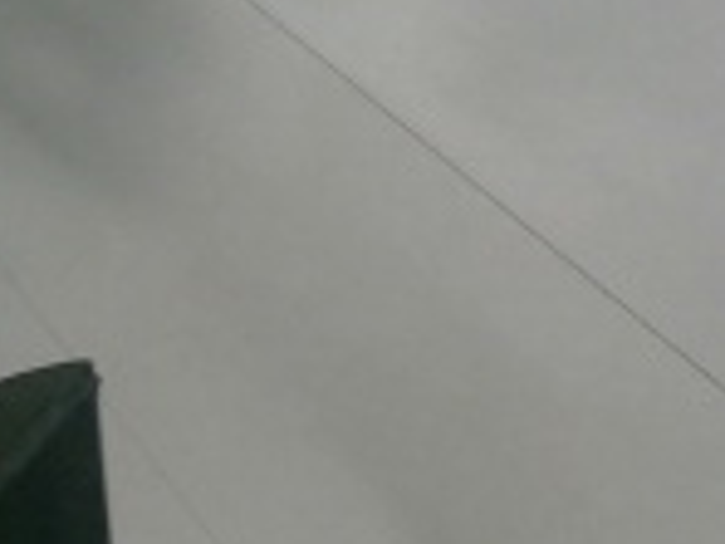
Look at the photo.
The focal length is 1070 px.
Q1. Which has the larger distance to the camera, pixel (276,414) or pixel (590,2)?
A1. pixel (590,2)

Q2. Which is further off, pixel (604,144) or pixel (399,453)?
A2. pixel (604,144)

Q3. how far between pixel (590,2) and pixel (66,350)
I need it in cm. Number only.
A3. 15.0

Q4. Now find how far pixel (604,144) is from pixel (399,453). I need it in cm. Number only.
A4. 8.6

Q5. Pixel (409,183) — depth? I need it in cm. Number only.
A5. 24.5

Q6. Quick sanity check: pixel (379,173) more than 10 centimetres out from the camera?
A6. Yep

Q7. Less than 60 centimetres between the lens and pixel (66,350)?
A7. Yep

Q8. Not the pixel distance, the real one: how far is pixel (379,173) from pixel (409,183)? I need it in cm. Number only.
A8. 0.8

